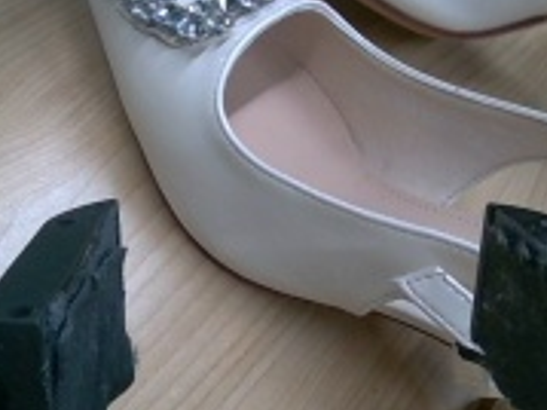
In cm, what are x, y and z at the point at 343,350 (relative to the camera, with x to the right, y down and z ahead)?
(2.2, 4.5, 20.6)

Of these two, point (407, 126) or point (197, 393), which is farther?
point (407, 126)

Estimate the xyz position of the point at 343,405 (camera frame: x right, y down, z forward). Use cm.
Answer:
(2.1, 6.0, 19.8)

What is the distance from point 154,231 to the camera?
19.5 centimetres

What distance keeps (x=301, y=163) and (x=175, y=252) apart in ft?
0.19

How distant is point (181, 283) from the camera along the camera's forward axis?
0.19 metres

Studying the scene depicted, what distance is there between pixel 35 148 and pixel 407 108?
0.11 m

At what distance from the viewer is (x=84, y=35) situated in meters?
0.22

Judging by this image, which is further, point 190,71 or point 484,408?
point 484,408

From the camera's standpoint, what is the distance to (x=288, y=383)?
0.632 ft

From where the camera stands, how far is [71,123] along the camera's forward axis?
7.84 inches

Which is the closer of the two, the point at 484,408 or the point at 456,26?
the point at 484,408

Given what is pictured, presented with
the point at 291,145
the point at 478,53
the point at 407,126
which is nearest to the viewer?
the point at 407,126

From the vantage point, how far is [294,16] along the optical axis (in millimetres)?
206

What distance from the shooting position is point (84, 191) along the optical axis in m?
0.19

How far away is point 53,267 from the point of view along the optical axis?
8.0 centimetres

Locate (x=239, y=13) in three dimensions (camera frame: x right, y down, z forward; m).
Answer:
(-0.010, -0.053, 0.187)

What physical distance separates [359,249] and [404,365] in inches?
2.78

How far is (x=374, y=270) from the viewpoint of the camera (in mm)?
160

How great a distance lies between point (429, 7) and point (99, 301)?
19.2 centimetres

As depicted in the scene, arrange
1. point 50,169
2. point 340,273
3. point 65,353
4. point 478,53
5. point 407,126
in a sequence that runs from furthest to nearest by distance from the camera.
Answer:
point 478,53
point 407,126
point 50,169
point 340,273
point 65,353

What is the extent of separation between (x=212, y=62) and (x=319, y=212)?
0.168 feet

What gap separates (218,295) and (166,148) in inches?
1.80
